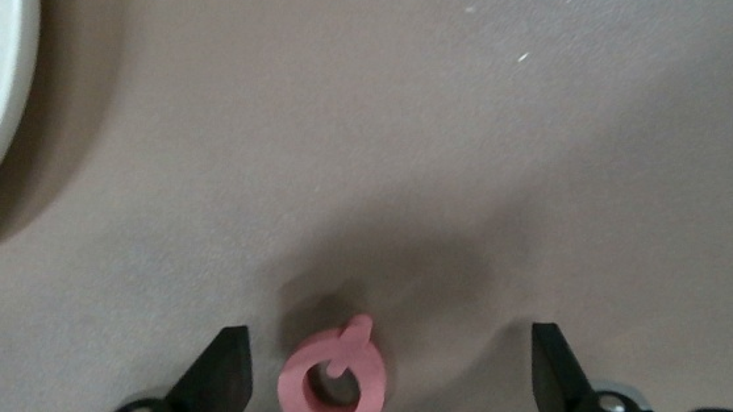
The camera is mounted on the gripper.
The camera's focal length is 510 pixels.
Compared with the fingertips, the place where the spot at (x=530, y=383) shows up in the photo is lower.
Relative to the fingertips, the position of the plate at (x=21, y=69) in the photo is higher.
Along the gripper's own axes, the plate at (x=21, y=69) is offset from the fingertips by 0.104 m left, 0.085 m up and 0.009 m back.
